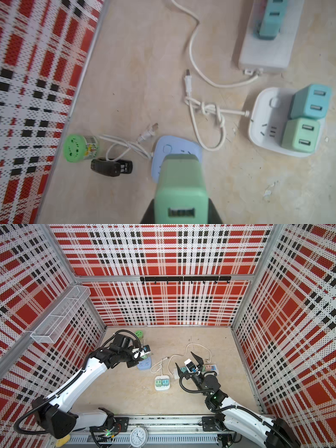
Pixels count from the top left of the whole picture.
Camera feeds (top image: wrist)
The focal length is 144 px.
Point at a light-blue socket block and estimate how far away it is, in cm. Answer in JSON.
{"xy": [173, 147], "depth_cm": 29.3}
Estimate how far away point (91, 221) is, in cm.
38.6
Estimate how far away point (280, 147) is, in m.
0.230
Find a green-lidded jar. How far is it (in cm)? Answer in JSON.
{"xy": [78, 148], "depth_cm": 35.7}
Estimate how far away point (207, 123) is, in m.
0.304
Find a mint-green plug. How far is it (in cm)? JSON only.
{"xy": [180, 198], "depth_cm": 6.6}
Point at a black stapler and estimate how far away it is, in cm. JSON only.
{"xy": [110, 167], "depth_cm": 32.0}
